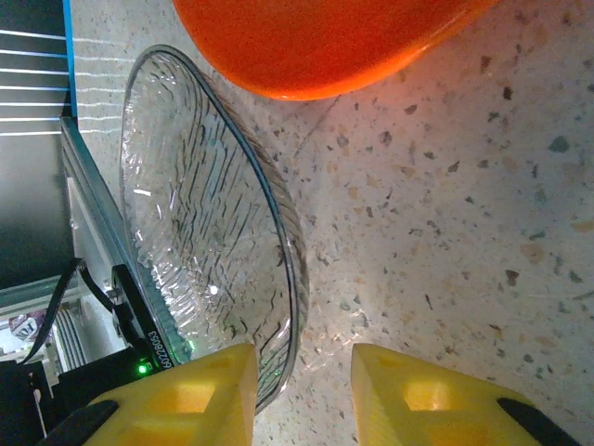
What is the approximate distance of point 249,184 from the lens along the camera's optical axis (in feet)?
0.45

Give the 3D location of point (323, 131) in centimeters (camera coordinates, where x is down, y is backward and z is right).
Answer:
(-2.7, -10.3, 0.7)

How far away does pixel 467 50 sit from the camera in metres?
0.07

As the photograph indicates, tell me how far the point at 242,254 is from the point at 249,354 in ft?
0.24

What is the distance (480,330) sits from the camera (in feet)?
0.26

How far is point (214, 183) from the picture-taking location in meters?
0.16

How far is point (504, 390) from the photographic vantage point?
6.5cm

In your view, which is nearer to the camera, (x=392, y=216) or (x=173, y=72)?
(x=392, y=216)

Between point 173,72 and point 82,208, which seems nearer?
point 173,72

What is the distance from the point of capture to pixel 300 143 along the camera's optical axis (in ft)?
0.37

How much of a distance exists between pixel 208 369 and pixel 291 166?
0.07 meters

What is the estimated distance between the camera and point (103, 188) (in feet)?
1.14

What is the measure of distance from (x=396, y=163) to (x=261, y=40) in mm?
47

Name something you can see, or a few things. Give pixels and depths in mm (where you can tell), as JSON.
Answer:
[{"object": "countertop", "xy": [446, 242], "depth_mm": 81}, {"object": "clear ribbed glass plate", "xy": [204, 231]}, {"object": "orange plate", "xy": [316, 47], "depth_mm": 80}]

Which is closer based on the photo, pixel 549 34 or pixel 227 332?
pixel 549 34

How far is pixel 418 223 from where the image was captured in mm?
86

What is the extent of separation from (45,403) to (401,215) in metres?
0.26

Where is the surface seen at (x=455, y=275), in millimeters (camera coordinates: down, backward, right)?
(11, -81, 35)
